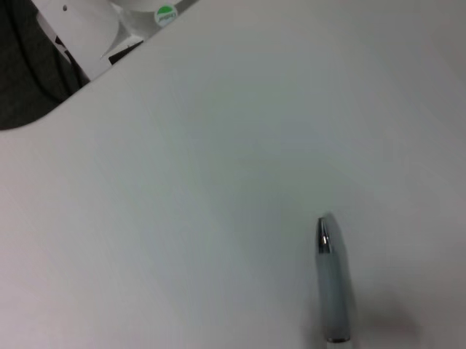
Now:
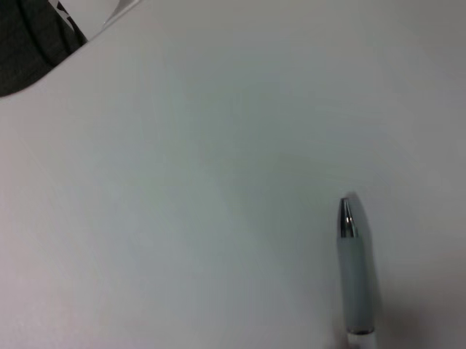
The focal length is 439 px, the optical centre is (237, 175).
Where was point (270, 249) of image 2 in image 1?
[256, 263]
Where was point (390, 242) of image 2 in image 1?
[363, 256]
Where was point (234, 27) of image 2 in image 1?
[222, 68]
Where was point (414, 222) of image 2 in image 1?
[383, 238]
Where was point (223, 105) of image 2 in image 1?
[212, 136]
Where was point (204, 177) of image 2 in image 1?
[196, 199]
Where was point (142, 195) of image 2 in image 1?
[140, 217]
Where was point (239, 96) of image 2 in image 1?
[227, 127]
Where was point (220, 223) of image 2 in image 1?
[211, 241]
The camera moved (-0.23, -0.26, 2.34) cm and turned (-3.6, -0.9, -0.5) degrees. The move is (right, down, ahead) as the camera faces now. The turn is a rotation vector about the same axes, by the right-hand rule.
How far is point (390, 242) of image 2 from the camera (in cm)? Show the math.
Same point in image 1: (363, 256)
Lens distortion: small
Corrected for the turn = (363, 256) rotated by (3.6, 0.9, 0.5) degrees = (369, 229)
Disparity in x = 369 - 390 = -21 px
Pixels from centre = 369 - 237 = 132 px
Depth = (focal length * move right - pixels from centre * move ahead) / disparity = (439 * (-0.23) - 132 * 2.34) / (-21) = (-100.97 - 308.88) / (-21) = -409.85 / (-21) = 19.5 cm
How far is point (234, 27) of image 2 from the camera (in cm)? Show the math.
Same point in image 1: (222, 68)
Lens distortion: small
Corrected for the turn = (222, 68) rotated by (3.6, 0.9, 0.5) degrees = (230, 38)
Disparity in y = 38 - 27 = 11 px
Pixels from centre = 38 - 175 = -137 px
Depth = (focal length * move down - pixels from centre * move ahead) / disparity = (439 * (-0.26) - (-137) * 2.34) / 11 = (-114.14 - (-320.58)) / 11 = 206.44 / 11 = 18.8 cm
